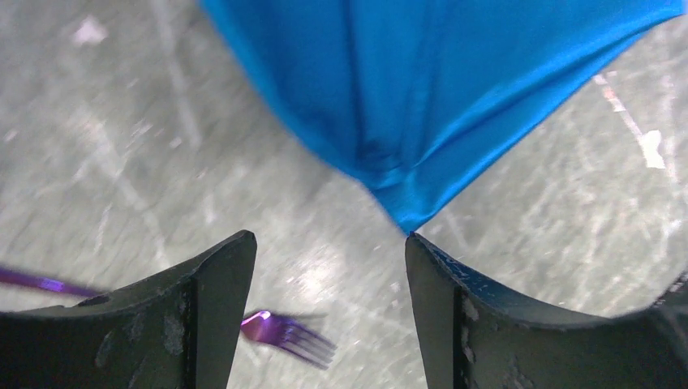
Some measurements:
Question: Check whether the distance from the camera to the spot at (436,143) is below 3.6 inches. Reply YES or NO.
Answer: NO

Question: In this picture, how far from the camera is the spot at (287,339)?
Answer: 9.1 inches

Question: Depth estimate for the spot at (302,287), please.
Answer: 8.9 inches

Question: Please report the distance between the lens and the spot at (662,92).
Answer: 9.5 inches

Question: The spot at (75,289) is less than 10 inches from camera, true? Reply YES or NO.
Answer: YES

